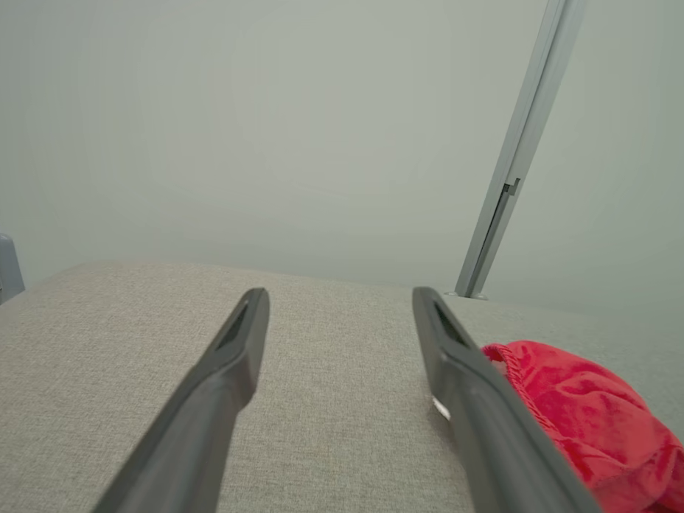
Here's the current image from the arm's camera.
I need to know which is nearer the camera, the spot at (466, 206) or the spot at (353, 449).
spot at (353, 449)
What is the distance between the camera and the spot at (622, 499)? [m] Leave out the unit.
0.186
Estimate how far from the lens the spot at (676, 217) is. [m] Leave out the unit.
0.749
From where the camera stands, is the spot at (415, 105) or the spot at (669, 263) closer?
spot at (415, 105)
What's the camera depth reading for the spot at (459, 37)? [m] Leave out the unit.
0.627
